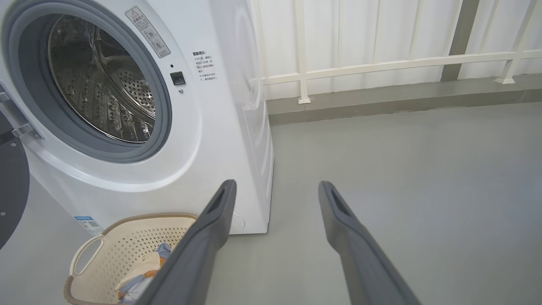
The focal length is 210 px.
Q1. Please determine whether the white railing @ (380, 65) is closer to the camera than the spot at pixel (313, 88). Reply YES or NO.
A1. YES

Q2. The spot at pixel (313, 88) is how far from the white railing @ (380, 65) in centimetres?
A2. about 36.8 centimeters

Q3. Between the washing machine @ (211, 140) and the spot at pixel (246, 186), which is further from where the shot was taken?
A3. the spot at pixel (246, 186)

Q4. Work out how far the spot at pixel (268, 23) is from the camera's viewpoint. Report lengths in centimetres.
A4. about 102.2 centimeters

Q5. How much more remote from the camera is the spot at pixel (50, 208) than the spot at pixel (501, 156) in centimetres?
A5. about 13.7 centimeters

